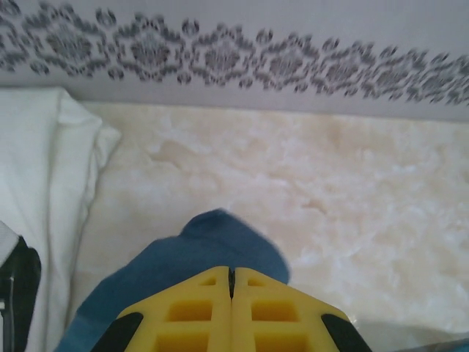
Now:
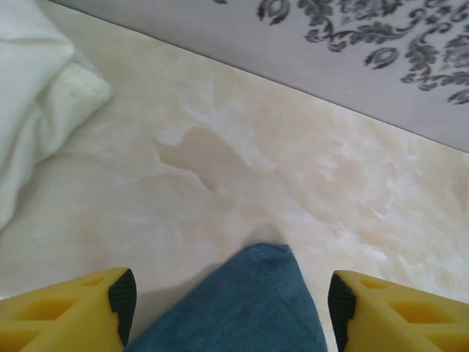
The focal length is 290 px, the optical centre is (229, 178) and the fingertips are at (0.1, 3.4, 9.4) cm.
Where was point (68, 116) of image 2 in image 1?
[106, 149]
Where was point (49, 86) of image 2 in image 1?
[96, 139]
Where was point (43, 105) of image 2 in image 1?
[96, 147]
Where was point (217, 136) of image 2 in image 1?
[177, 142]
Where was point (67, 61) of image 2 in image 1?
[100, 126]
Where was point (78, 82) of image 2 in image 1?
[107, 134]
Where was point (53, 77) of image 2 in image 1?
[97, 134]
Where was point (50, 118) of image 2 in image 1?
[100, 152]
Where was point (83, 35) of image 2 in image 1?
[101, 112]
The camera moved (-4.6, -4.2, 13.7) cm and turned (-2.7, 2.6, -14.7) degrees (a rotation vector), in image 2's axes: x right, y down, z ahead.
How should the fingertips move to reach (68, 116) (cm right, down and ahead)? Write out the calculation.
Match in image 1: (106, 149)
Lens distortion: small
Without the rotation = (106, 149) rotated by (2.7, -2.6, 14.7) degrees = (103, 102)
Disparity in x = 103 − 68 = 35 px
Pixels from centre = 103 − 229 = -126 px
Depth = (focal length × move right − pixels from centre × move ahead) / disparity = (290 × (-4.6) − (-126) × 13.7) / 35 = (-1334 − (-1726.2)) / 35 = 392.2 / 35 = 11.2 cm
Right of the camera = (x − centre x) × depth / focal length = (68 − 229) × 11.2 / 290 = -6.2 cm
Down from the camera = (y − centre y) × depth / focal length = (116 − 178) × 11.2 / 290 = -2.4 cm
From the fingertips = (right, down, depth) − fingertips = (-6.2, -2.4, 11.2) − (0.1, 3.4, 9.4) = (-6.3, -5.8, 1.8) cm
Would closing now pinch that exact spot? no
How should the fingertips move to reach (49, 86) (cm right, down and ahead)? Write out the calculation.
Match in image 1: (96, 139)
Lens distortion: small
Without the rotation = (96, 139) rotated by (2.7, -2.6, 14.7) degrees = (95, 89)
Disparity in x = 95 − 49 = 46 px
Pixels from centre = 95 − 229 = -134 px
Depth = (focal length × move right − pixels from centre × move ahead) / disparity = (290 × (-4.6) − (-134) × 13.7) / 46 = (-1334 − (-1835.8)) / 46 = 501.8 / 46 = 10.9 cm
Right of the camera = (x − centre x) × depth / focal length = (49 − 229) × 10.9 / 290 = -6.8 cm
Down from the camera = (y − centre y) × depth / focal length = (86 − 178) × 10.9 / 290 = -3.5 cm
From the fingertips = (right, down, depth) − fingertips = (-6.8, -3.5, 10.9) − (0.1, 3.4, 9.4) = (-6.9, -6.9, 1.5) cm
Would closing now pinch that exact spot? no
